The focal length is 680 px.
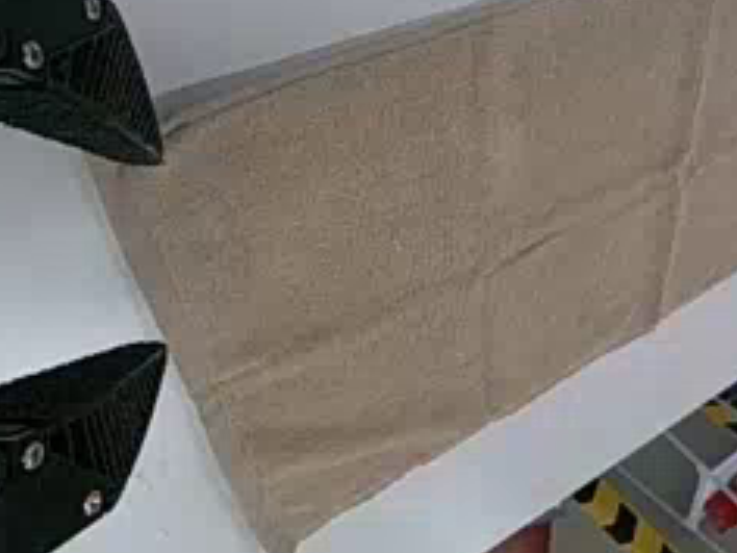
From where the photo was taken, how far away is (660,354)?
0.655 m

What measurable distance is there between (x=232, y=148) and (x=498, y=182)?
173 mm

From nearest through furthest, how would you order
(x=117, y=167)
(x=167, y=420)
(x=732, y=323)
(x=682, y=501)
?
(x=117, y=167)
(x=167, y=420)
(x=732, y=323)
(x=682, y=501)

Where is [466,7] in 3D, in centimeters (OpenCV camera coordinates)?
(5.1, -13.8, 34.1)

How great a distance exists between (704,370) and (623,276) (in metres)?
0.272

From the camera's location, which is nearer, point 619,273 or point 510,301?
point 510,301

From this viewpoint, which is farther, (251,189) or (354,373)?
(354,373)

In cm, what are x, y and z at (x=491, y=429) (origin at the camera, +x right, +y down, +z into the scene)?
(10.3, 12.7, 56.2)

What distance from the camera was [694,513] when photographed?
2146 millimetres

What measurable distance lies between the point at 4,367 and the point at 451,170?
0.245m

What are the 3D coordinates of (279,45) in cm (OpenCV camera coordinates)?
(-4.0, -10.4, 30.3)

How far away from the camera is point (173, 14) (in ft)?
0.902

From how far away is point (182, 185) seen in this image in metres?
0.309

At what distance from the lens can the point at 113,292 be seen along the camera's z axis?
0.324 meters

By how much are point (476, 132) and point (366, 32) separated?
3.69 inches

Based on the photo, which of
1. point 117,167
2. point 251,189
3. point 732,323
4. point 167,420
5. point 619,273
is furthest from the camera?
point 732,323

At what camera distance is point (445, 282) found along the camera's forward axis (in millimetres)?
431

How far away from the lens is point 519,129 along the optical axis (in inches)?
15.63

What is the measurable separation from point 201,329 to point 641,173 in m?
0.329

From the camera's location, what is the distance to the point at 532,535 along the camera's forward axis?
2.745 meters

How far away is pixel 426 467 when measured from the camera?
1.771ft

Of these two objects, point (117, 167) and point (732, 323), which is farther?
point (732, 323)

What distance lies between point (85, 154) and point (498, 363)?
0.329 m
